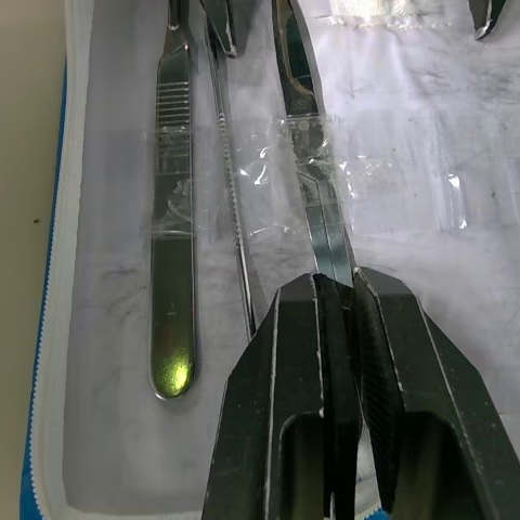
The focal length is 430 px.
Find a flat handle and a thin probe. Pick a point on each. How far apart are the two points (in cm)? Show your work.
Flat handle: pixel (172, 294), depth ≈ 10.1 cm
Thin probe: pixel (232, 206), depth ≈ 10.6 cm
Gap in the image plane ≈ 2.5 cm
Depth gap = 10.6 - 10.1 = 0.5 cm
Straight-line distance = √(gap in the image plane² + depth gap²) = √(2.5² + 0.5²) = 2.5 cm
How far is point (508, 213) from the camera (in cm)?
10.7
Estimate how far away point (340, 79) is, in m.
0.113
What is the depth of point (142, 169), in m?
0.106
